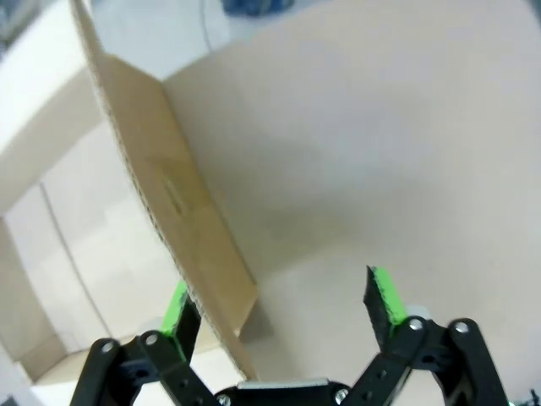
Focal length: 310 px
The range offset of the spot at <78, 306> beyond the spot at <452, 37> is 8.5cm.
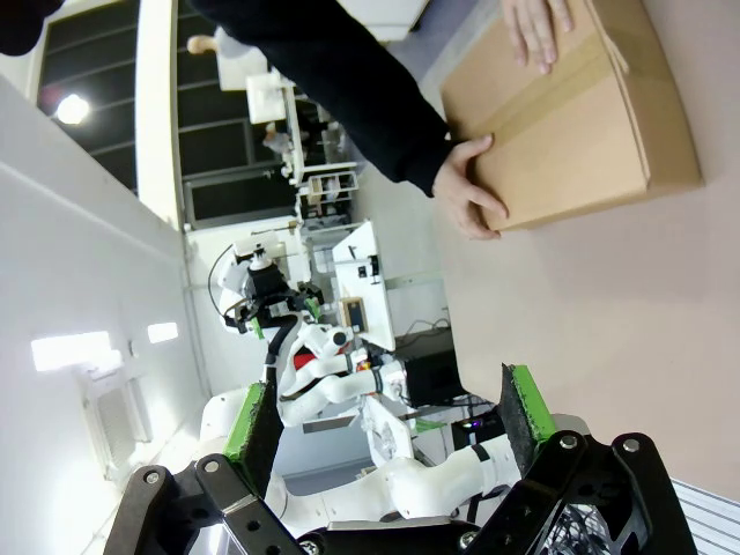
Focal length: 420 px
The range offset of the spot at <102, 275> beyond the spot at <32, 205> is 93.6cm.
